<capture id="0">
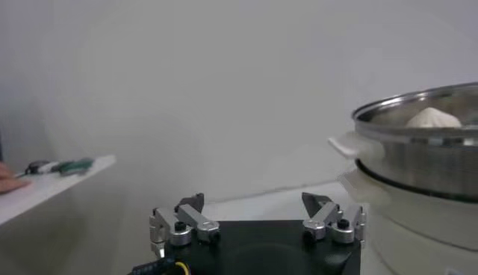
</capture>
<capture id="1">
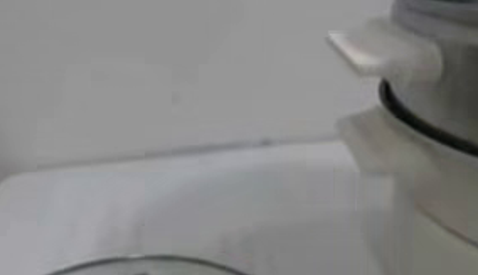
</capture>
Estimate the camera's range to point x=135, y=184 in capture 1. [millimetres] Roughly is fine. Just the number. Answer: 625
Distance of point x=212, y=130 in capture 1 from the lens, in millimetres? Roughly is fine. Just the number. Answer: 688
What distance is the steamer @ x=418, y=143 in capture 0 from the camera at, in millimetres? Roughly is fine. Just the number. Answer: 247
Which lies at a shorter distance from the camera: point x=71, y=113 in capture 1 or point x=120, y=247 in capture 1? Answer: point x=120, y=247 in capture 1
